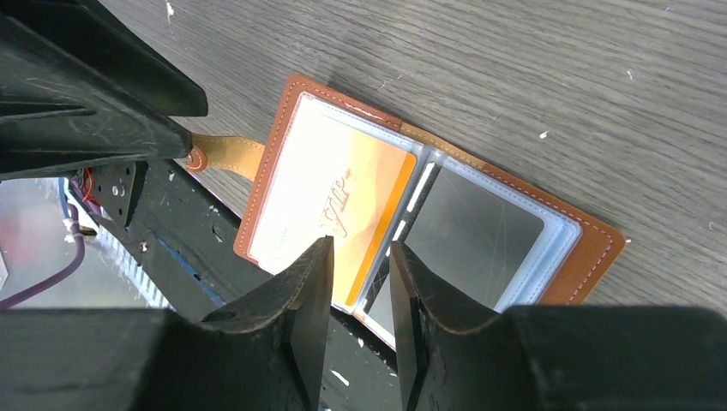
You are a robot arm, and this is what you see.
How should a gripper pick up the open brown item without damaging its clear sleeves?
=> Grip it gently by its stitched brown edge and avoid pinching or scraping the plastic.
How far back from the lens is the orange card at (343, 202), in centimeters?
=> 17.5 cm
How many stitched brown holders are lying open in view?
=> Just one.
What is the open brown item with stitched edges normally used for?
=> It is used to hold and protect cards.
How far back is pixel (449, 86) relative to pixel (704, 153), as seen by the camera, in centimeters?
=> 4.3 cm
